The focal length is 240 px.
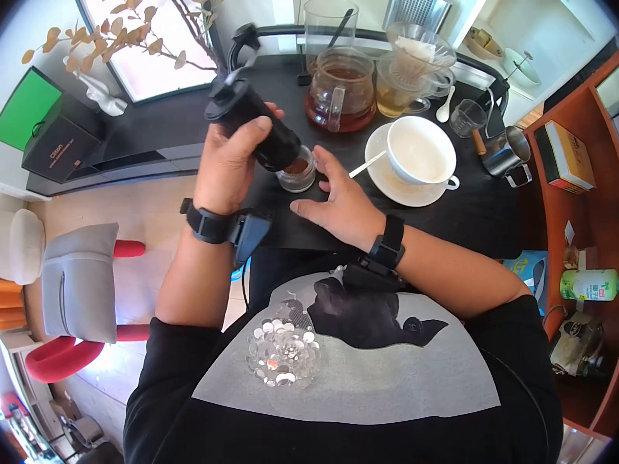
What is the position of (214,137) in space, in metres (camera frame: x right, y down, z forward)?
(-0.098, -0.098, 0.218)

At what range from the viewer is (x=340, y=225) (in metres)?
0.262

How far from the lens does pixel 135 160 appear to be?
0.825 m

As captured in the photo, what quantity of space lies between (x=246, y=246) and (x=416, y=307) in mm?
194

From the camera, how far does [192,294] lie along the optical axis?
0.837 feet

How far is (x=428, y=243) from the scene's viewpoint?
9.58 inches

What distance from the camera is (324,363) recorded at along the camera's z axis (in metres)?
0.176

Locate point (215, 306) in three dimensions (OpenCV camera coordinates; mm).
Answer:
(-123, 97, 285)

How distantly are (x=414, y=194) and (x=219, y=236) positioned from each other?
277 mm

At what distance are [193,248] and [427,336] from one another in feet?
0.830

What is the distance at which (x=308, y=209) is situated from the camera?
0.931 ft

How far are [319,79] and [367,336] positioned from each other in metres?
0.324

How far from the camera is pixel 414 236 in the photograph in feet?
0.814

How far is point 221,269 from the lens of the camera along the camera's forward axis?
0.276 m

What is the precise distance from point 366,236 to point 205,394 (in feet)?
0.719

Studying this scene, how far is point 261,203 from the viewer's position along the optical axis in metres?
0.411

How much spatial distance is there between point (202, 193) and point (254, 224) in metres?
0.064

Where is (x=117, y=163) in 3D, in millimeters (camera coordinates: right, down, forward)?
(-931, -330, 837)
